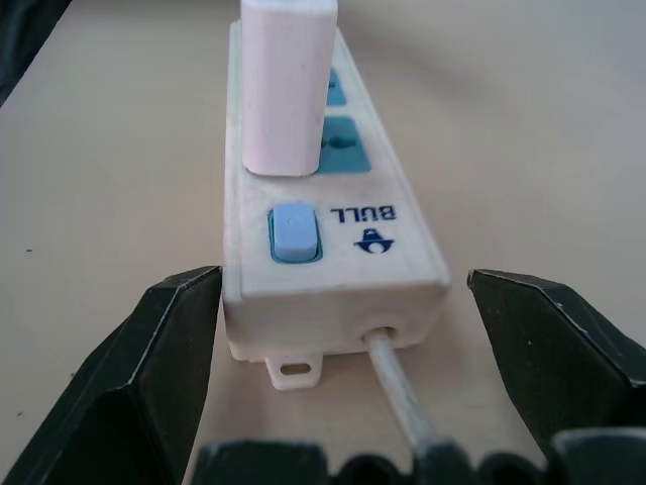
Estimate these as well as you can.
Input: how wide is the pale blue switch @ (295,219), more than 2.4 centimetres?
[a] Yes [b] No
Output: [b]
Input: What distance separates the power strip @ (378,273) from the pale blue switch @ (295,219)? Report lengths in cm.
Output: 2.4 centimetres
